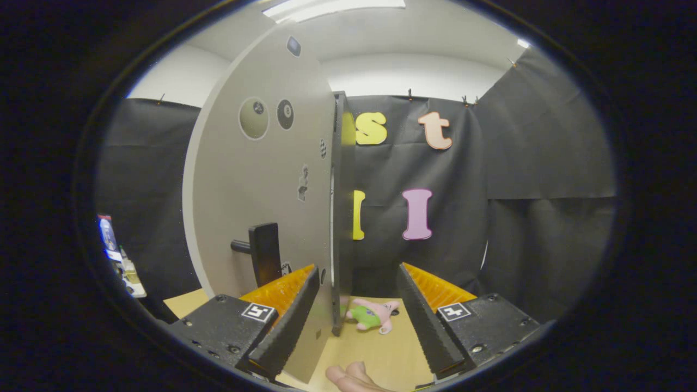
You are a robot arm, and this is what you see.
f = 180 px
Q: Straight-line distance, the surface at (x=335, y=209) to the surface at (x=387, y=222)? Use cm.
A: Approximately 57.8 centimetres
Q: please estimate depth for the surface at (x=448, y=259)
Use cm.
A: Approximately 88.4 centimetres
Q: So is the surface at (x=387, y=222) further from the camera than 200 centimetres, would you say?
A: No
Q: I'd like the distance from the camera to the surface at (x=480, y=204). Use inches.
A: Approximately 33.3 inches
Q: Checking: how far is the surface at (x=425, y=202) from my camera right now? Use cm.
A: Approximately 91.1 centimetres
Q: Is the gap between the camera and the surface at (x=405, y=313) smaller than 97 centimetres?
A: Yes
